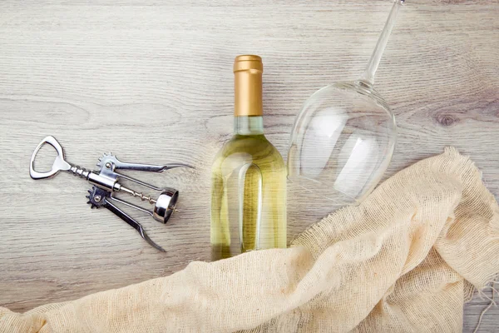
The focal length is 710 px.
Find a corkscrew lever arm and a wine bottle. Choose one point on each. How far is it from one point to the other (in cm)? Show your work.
Corkscrew lever arm: pixel (137, 167), depth ≈ 75.2 cm
Wine bottle: pixel (247, 175), depth ≈ 70.8 cm
Difference across the image ≈ 11.6 cm
Depth difference = 75.2 - 70.8 = 4.4 cm
Distance = √(difference across the image² + depth difference²) = √(11.6² + 4.4²) = 12.4 cm
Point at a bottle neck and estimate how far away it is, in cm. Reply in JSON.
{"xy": [248, 86], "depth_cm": 67.7}
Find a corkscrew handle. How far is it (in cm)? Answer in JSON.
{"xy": [56, 163], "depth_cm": 75.6}
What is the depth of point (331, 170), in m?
0.702
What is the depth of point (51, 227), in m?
0.767
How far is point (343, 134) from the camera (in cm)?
69.3
